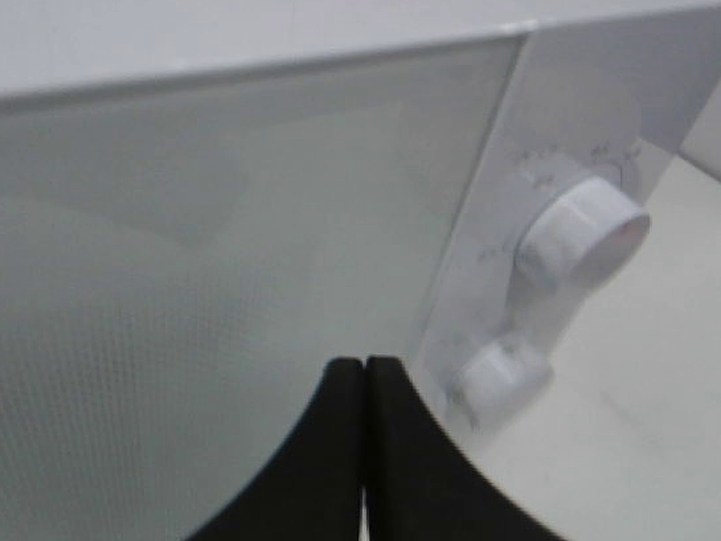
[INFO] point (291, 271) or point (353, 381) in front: Point (353, 381)
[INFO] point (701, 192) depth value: 52.8 cm
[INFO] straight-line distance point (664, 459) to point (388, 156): 29.5 cm
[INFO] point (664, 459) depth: 35.0 cm
